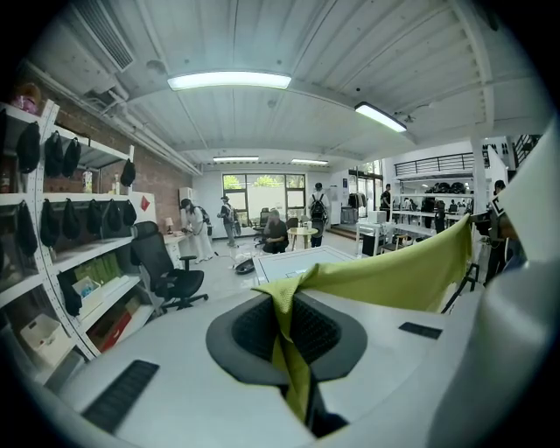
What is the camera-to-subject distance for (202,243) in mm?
4035

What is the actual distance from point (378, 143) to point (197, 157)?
753.2cm

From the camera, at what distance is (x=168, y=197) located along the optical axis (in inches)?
148.88

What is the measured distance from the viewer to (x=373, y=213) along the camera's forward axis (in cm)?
373.1

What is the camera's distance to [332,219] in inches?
321.88

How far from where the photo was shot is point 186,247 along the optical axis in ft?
11.927

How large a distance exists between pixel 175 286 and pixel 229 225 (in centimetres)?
412.6

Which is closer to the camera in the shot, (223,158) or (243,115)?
(243,115)

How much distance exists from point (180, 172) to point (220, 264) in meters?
4.377

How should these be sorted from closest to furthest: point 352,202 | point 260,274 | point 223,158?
point 260,274
point 223,158
point 352,202

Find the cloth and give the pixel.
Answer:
(385, 280)

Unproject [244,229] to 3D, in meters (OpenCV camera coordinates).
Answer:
(-2.206, 0.428, 7.312)

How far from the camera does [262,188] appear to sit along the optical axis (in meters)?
7.307

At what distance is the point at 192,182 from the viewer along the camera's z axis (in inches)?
243.93

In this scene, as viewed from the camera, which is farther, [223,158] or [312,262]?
[223,158]

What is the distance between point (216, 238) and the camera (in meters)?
6.920

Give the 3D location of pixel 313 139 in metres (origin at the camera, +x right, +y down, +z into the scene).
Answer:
(1.040, -2.913, 4.248)

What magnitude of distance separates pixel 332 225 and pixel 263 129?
666.2 centimetres
